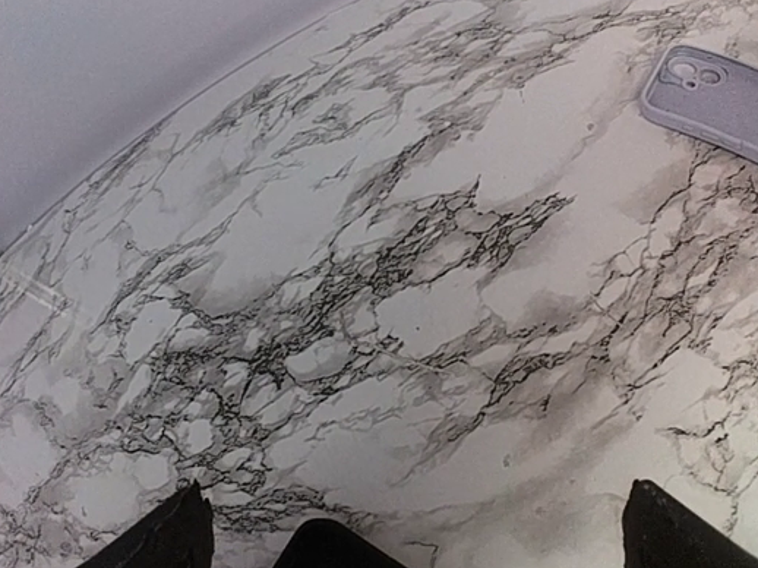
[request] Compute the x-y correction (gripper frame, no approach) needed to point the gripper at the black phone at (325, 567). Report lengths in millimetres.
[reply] Left 42 mm, then down 127 mm
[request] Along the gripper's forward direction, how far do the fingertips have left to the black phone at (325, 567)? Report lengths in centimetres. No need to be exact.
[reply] ~6 cm
